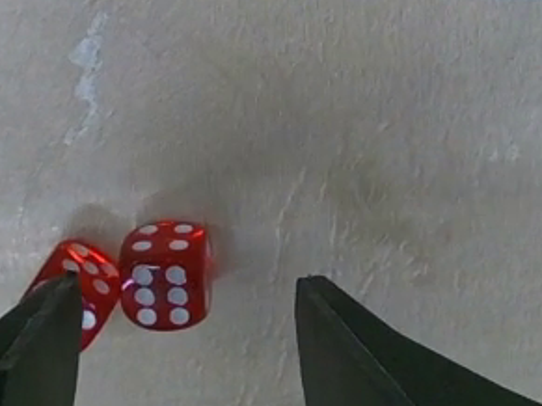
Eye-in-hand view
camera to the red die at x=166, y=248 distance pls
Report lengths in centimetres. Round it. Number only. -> 17
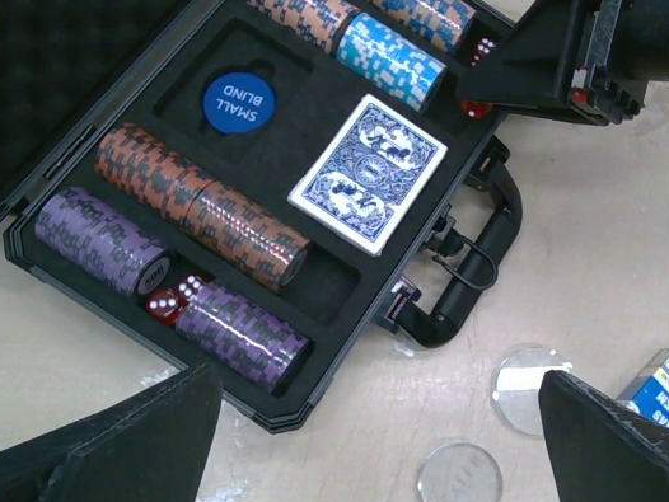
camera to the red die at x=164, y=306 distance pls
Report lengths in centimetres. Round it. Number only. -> 33
